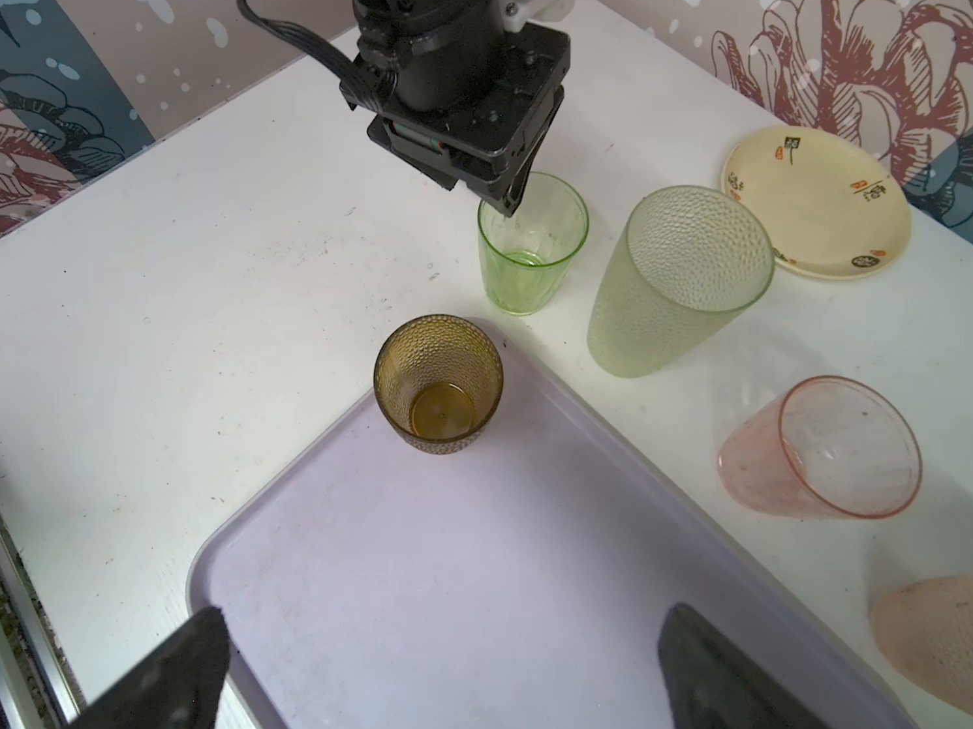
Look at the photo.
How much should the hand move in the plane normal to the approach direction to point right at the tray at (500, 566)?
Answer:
right: 35 mm, down: 142 mm
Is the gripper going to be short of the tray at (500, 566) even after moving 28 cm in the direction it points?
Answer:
no
